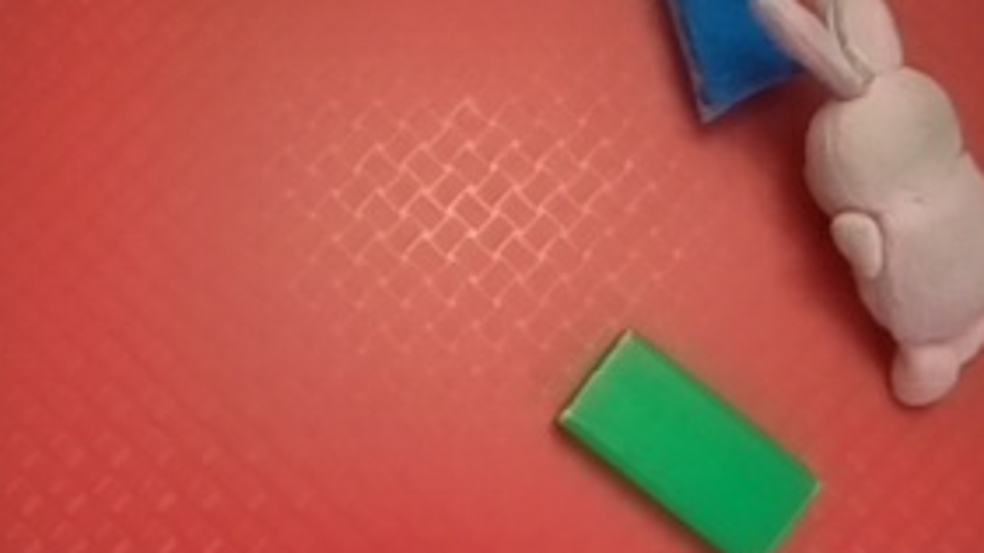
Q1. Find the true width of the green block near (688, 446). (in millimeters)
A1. About 31 mm

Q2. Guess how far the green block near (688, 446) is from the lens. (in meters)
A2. About 0.286 m

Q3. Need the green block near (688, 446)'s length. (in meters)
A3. About 0.063 m

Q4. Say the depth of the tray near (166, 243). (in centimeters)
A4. About 29.5 cm

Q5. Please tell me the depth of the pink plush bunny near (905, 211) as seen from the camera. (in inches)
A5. About 10.7 in

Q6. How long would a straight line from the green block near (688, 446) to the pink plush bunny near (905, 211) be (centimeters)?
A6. About 7.6 cm

